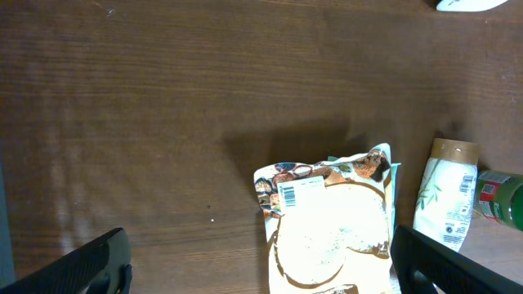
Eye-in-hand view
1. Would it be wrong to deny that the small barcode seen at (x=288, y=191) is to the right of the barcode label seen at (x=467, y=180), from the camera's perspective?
No
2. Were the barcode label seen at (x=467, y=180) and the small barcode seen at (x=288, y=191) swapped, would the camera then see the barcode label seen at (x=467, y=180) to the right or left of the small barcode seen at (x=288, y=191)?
Left
